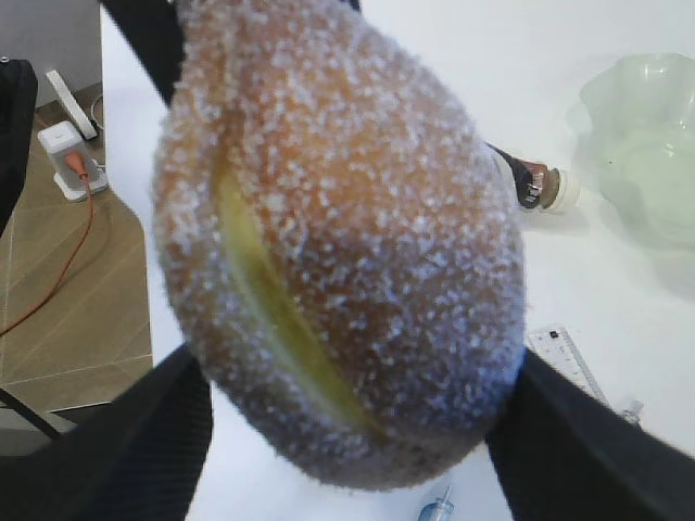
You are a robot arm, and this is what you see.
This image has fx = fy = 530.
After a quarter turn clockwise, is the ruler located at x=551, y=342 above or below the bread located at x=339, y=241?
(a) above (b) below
(b) below
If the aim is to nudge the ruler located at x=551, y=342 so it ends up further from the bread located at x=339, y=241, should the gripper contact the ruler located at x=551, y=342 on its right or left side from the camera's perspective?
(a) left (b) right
(a) left
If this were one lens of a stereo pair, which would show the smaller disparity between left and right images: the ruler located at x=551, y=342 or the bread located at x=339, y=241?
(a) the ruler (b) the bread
(a) the ruler
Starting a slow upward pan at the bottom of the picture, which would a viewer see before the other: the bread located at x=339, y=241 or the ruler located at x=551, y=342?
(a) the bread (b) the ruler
(b) the ruler
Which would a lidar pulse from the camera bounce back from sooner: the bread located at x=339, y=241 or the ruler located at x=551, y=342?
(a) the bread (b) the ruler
(a) the bread
